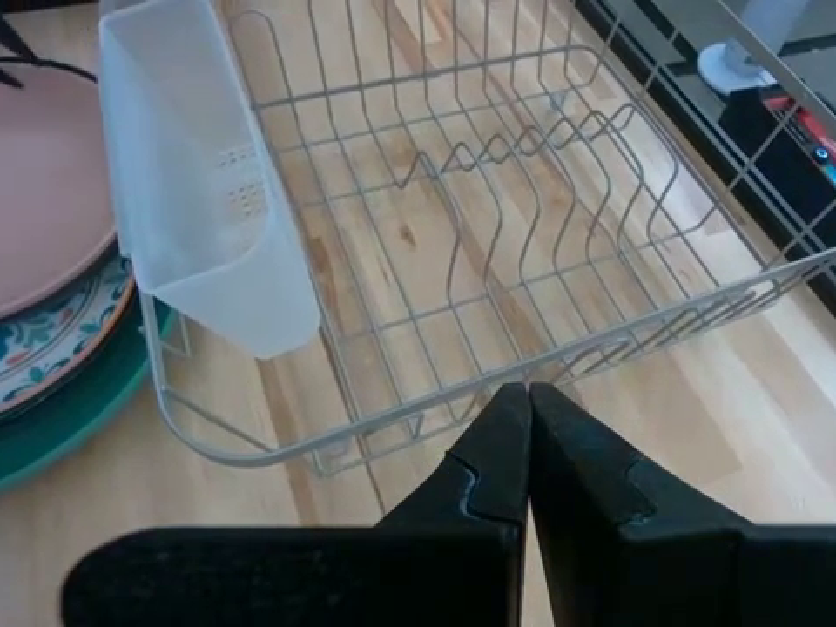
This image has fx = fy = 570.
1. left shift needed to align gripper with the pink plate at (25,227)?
Yes
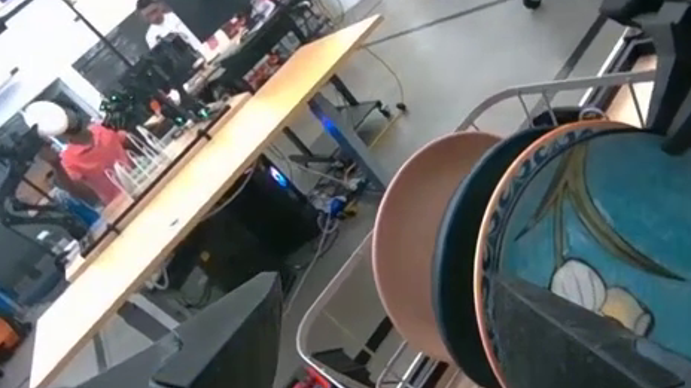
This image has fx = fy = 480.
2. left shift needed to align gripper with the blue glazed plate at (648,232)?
No
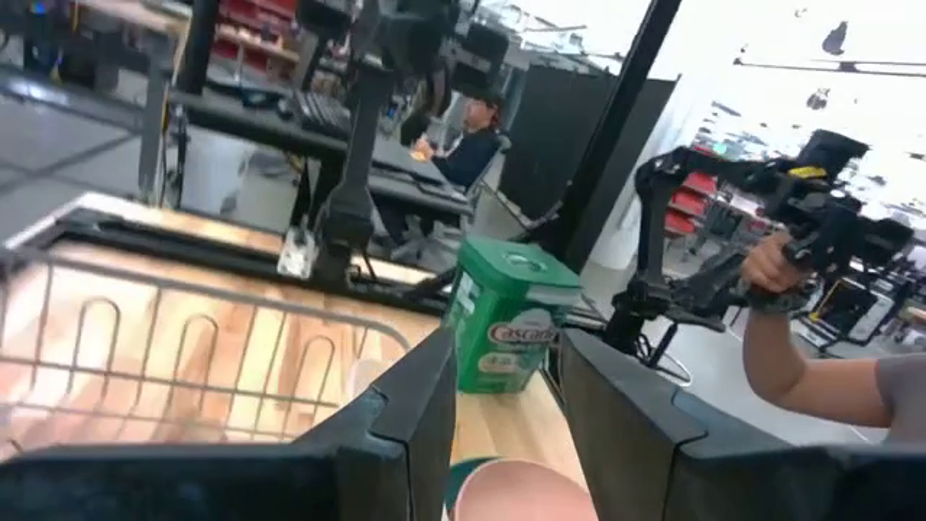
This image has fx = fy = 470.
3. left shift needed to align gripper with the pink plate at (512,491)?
No
